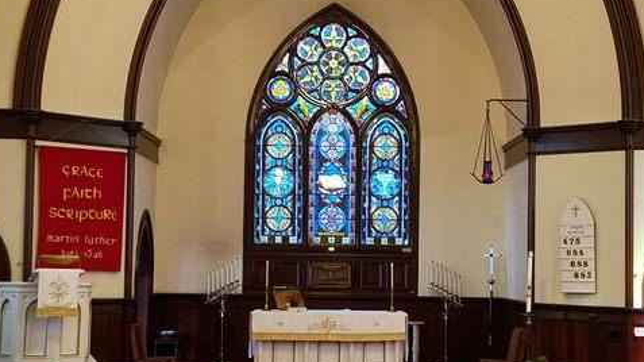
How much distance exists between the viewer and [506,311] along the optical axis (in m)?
14.8

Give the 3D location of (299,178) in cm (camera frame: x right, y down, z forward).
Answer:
(-37, -3, 1634)

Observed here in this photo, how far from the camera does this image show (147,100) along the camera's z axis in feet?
48.3

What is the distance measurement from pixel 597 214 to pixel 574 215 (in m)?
0.28

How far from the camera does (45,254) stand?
12516 millimetres

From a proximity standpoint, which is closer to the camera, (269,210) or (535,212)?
(535,212)

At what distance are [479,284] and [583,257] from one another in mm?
3206

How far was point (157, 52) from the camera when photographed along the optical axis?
1454 cm

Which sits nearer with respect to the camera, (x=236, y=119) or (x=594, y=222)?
(x=594, y=222)

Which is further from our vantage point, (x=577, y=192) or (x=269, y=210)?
(x=269, y=210)

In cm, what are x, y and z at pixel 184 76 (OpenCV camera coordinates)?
(-214, -163, 1598)

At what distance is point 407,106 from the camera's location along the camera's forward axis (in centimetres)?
1636

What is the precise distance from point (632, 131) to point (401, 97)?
4816 millimetres

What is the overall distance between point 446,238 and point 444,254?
10.0 inches

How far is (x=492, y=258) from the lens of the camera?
14.8m

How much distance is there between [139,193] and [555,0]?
618 centimetres

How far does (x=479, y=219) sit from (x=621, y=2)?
4462 millimetres

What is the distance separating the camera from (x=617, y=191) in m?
12.5

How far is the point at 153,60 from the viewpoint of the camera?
14431 mm

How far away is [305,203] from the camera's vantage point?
16.2m

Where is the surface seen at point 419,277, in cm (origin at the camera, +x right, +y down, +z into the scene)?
(150, 149, 1581)
